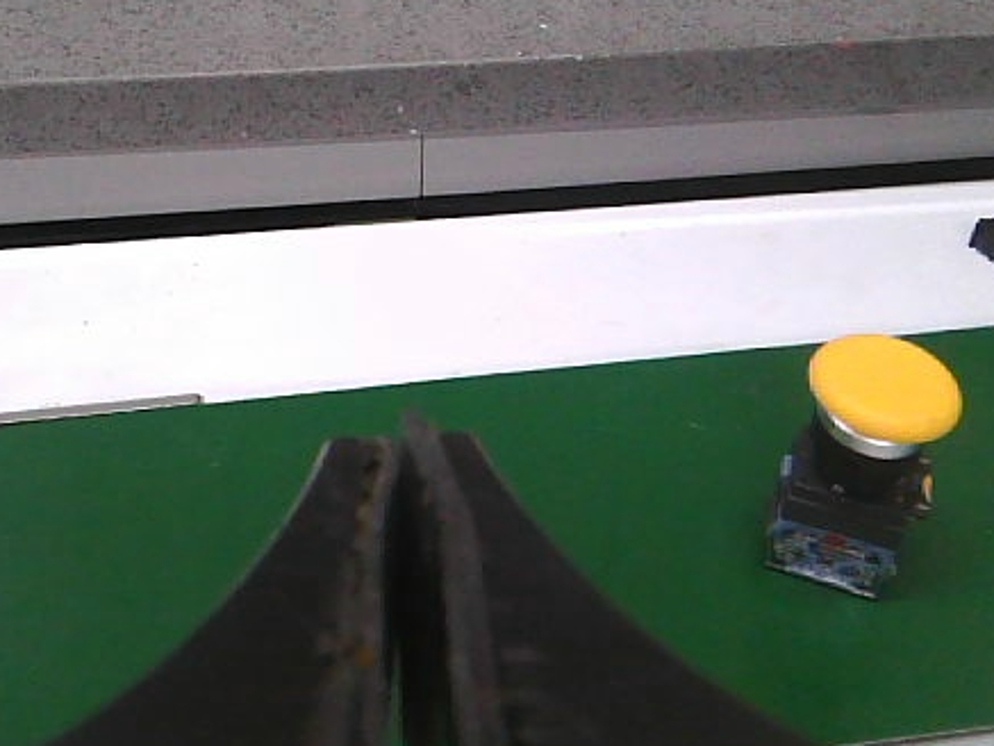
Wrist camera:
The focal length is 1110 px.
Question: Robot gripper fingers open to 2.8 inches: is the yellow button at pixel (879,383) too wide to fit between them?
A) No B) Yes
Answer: A) No

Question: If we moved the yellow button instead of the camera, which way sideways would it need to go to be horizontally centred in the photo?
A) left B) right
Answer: A) left

